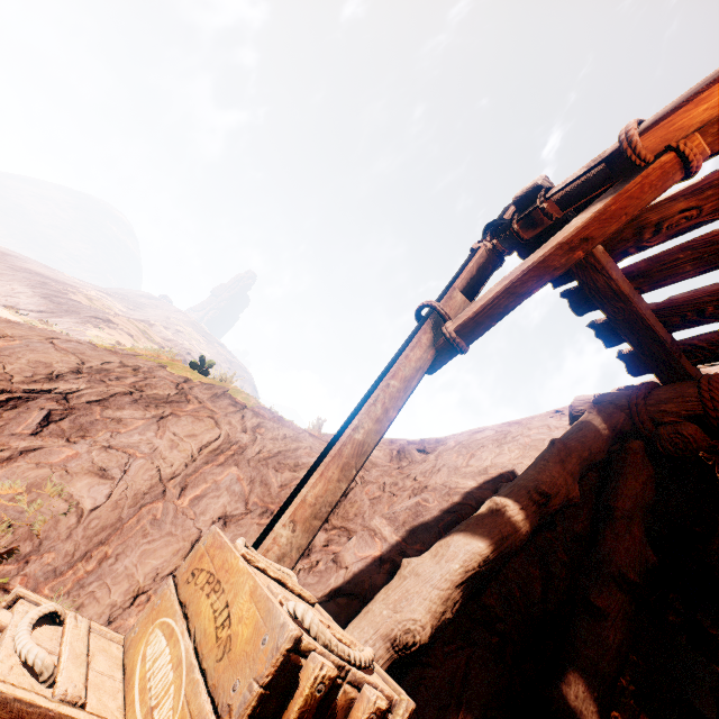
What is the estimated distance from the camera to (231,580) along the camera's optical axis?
1.47 metres

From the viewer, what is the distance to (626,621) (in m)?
2.78

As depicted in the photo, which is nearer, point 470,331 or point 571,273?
point 470,331

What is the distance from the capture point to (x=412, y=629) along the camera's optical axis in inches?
82.4

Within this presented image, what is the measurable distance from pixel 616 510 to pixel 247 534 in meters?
3.47

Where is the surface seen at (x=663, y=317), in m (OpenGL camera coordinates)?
(2.71, 0.38, -3.21)

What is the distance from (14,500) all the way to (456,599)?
3.22 m

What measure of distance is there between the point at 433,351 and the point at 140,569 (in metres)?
2.89

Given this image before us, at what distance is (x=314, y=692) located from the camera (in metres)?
1.10

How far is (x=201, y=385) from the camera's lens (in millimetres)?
5066

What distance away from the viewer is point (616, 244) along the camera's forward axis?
3.01 m

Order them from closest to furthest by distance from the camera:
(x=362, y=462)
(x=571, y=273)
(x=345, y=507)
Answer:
(x=362, y=462) → (x=571, y=273) → (x=345, y=507)

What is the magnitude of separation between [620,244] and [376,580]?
329cm

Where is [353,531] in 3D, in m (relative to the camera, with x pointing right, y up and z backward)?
(-0.07, -1.99, -4.15)

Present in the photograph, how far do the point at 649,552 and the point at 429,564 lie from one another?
2.11 m

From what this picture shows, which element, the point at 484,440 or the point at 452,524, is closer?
the point at 452,524

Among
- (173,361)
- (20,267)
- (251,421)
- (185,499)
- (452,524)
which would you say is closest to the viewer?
(452,524)

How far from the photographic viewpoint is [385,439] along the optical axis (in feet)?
22.1

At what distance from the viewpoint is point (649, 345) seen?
3.34 m

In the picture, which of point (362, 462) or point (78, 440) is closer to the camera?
point (362, 462)

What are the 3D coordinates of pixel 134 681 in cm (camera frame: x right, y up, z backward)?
(-88, -126, -140)

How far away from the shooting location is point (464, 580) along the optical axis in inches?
94.4

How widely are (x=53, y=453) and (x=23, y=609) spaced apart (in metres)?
1.94
